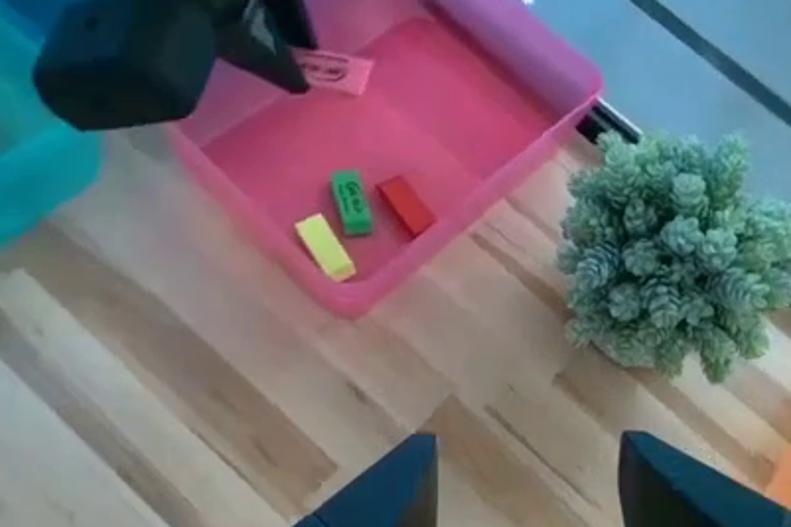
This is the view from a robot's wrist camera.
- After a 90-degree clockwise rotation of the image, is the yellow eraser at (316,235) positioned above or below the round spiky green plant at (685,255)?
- Above
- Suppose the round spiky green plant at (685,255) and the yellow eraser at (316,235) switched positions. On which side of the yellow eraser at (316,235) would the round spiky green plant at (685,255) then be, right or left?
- Left
